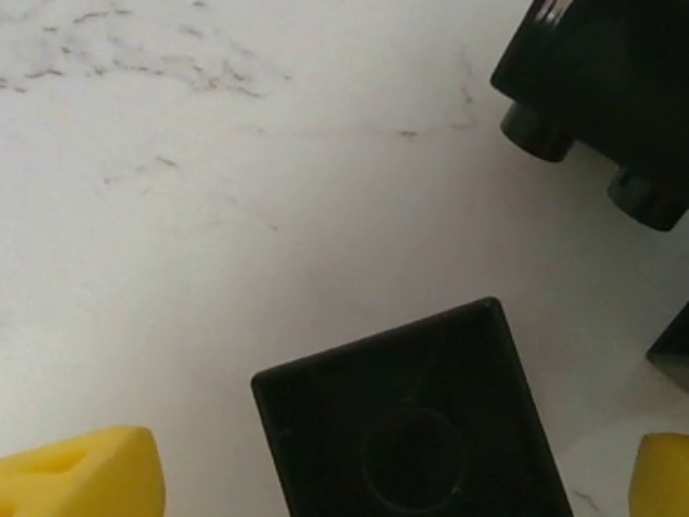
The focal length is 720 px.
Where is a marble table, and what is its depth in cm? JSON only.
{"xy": [82, 173], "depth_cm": 11.7}
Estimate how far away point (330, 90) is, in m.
0.12
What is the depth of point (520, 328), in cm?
10.7
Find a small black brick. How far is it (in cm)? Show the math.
Position in the image: (421, 463)
Edge pixels: (288, 506), (542, 426)
Apparent span = sqrt((542 - 288)^2 + (506 - 426)^2) = 266 px
Real span: about 3.1 cm
Distance = focal length * real span / apparent span = 720 * 3.1 / 266 = 8.4 cm
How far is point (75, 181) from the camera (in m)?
0.12
